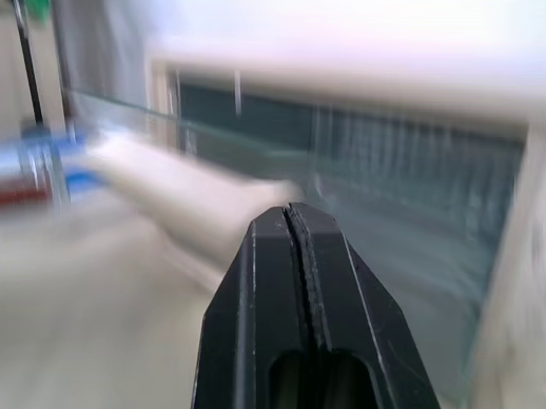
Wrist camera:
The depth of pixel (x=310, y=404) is 64 mm.
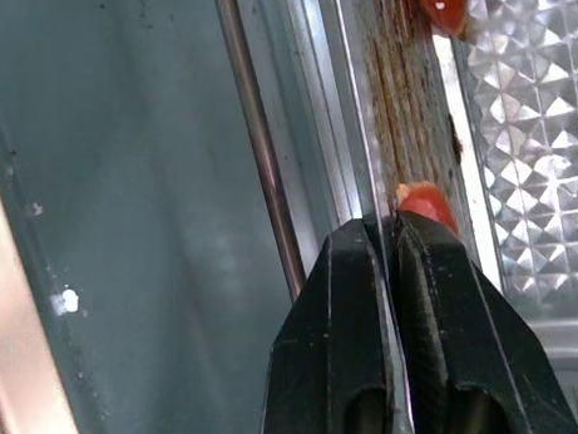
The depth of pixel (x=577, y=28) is 200 mm.
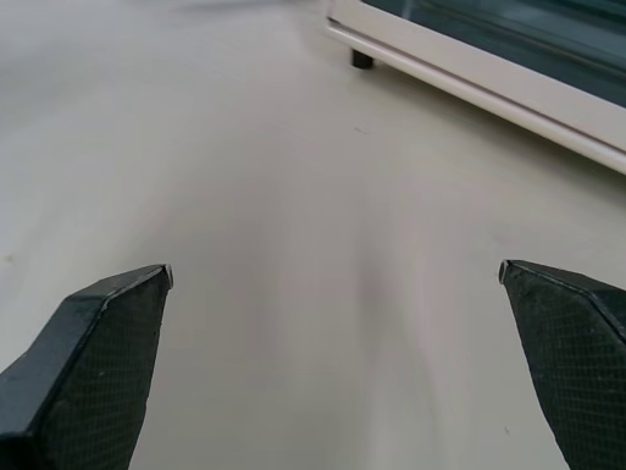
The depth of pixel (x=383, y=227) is 217 mm.
